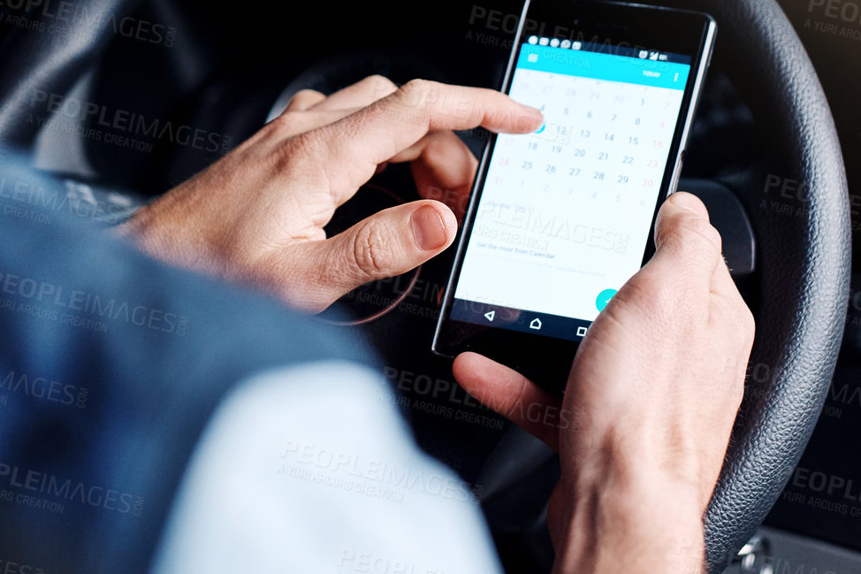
**What's the z-distance of the smartphone from the camera, in inches? Format: JSON**
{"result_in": 31.5}

**Check which of the spot at pixel (733,452) and the spot at pixel (847,498) is farther from the camera. Format: JSON**
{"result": "spot at pixel (847,498)"}

**Determine whether the spot at pixel (94,162) is positioned farther from the camera than the spot at pixel (308,567). Format: JSON**
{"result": true}

**How far are the smartphone at pixel (573,179) and the spot at pixel (308,567) from each other, in inches? Format: JSON**
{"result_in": 9.6}

